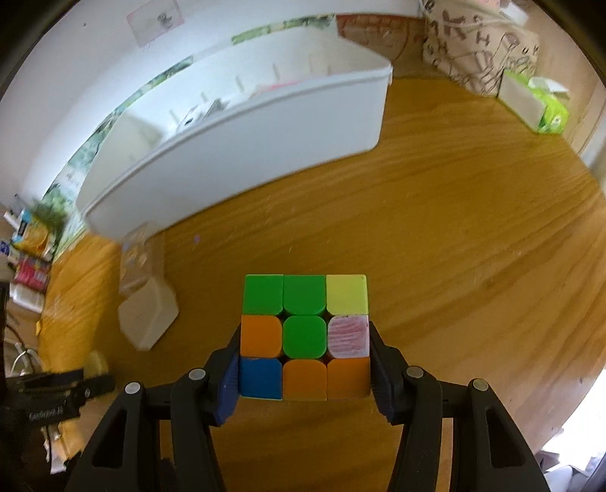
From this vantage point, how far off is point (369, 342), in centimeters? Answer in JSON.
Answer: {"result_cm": 9}
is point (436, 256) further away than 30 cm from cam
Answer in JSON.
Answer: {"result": false}
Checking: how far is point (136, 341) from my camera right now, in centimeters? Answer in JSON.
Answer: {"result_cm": 15}
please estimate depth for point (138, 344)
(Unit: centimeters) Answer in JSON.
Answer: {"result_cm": 15}
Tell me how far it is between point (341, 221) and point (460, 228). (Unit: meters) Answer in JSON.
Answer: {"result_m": 0.10}
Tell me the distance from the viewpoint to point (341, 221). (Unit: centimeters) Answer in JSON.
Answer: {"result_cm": 17}
